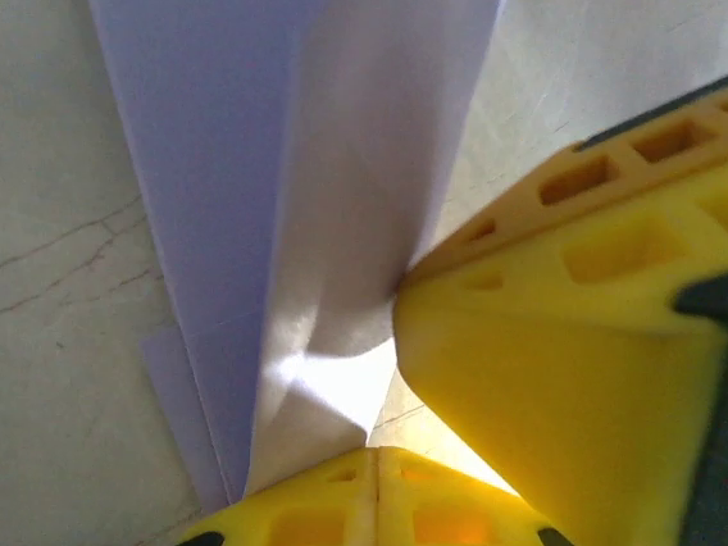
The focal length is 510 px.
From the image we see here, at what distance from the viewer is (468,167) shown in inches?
3.62

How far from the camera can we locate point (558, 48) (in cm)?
9.9

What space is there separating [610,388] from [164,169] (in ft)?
0.18

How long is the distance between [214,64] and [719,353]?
0.203 feet

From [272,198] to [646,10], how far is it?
10.0 centimetres

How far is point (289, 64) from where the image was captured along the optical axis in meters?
0.07

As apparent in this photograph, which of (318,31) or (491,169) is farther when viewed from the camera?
(491,169)

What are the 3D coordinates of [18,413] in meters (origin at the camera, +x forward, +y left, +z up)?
(0.060, 0.041, -0.017)

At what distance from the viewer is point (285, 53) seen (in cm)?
6.8

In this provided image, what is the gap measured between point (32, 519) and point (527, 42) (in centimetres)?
10.8

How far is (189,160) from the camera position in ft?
0.21

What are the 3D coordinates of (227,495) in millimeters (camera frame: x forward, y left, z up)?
(77, 21, -34)

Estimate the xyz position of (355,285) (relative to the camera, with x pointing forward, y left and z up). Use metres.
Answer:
(0.082, 0.001, -0.002)

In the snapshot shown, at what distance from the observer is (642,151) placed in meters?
0.07

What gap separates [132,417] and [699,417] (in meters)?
0.07

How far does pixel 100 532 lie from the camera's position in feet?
0.22

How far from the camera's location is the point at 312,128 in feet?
0.24

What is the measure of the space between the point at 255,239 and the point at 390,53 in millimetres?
35

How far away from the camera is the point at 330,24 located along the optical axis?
0.07 m

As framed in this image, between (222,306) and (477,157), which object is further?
(477,157)
